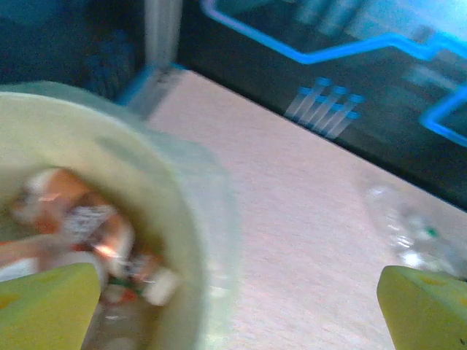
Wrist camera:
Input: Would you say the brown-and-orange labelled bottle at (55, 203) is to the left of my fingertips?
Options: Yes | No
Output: Yes
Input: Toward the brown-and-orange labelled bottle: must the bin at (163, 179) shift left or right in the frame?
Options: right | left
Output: left
